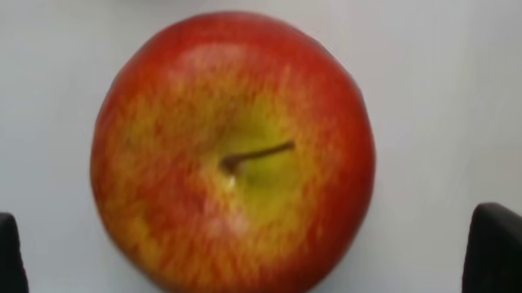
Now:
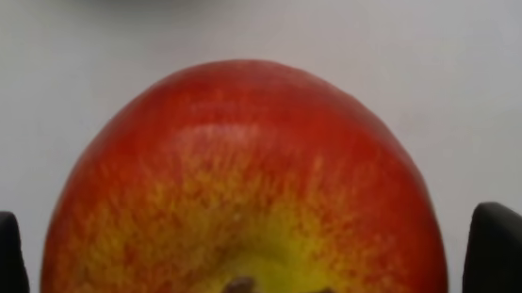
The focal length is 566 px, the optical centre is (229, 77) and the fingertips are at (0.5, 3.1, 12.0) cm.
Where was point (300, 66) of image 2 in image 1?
[275, 16]
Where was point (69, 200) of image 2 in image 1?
[114, 96]
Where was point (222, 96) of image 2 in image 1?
[223, 25]
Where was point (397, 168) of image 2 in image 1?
[339, 77]
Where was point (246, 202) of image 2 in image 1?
[238, 94]
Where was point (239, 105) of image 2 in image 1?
[235, 30]
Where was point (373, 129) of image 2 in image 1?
[324, 53]
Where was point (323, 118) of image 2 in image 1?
[292, 42]
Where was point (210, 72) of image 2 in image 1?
[213, 13]
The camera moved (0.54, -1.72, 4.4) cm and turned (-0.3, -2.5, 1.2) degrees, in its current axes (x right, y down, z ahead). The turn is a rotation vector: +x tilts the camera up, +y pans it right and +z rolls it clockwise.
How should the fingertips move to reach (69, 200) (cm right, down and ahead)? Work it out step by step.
Match in image 1: (114, 96)
Lens distortion: small
Corrected for the turn = (114, 96) rotated by (0.3, 2.5, -1.2) degrees = (140, 95)
Parallax in y = 95 − 200 = -105 px
Pixels from centre = 95 − 77 = 18 px
Depth = (focal length × move down − pixels from centre × move ahead) / parallax = (566 × (-1.72) − 18 × 4.4) / (-105) = (-973.52 − 79.2) / (-105) = -1052.72 / (-105) = 10.0 cm
Right of the camera = (x − centre x) × depth / focal length = (69 − 229) × 10.0 / 566 = -2.8 cm
Down from the camera = (y − centre y) × depth / focal length = (200 − 77) × 10.0 / 566 = 2.2 cm
From the fingertips = (right, down, depth) − fingertips = (-2.8, 2.2, 10.0) − (0.5, 3.1, 12.0) = (-3.3, -0.9, -2.0) cm
Between the fingers? maybe
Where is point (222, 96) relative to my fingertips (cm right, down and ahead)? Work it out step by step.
Match in image 1: (223, 25)
Lens distortion: small
Corrected for the turn = (223, 25) rotated by (0.3, 2.5, -1.2) degrees = (247, 22)
Parallax in y = 22 − 96 = -74 px
Pixels from centre = 22 − 77 = -55 px
Depth = (focal length × move down − pixels from centre × move ahead) / parallax = (566 × (-1.72) − (-55) × 4.4) / (-74) = (-973.52 − (-242)) / (-74) = -731.52 / (-74) = 9.9 cm
Right of the camera = (x − centre x) × depth / focal length = (222 − 229) × 9.9 / 566 = -0.1 cm
Down from the camera = (y − centre y) × depth / focal length = (96 − 77) × 9.9 / 566 = 0.3 cm
From the fingertips = (right, down, depth) − fingertips = (-0.1, 0.3, 9.9) − (0.5, 3.1, 12.0) = (-0.6, -2.8, -2.1) cm
Between the fingers? no
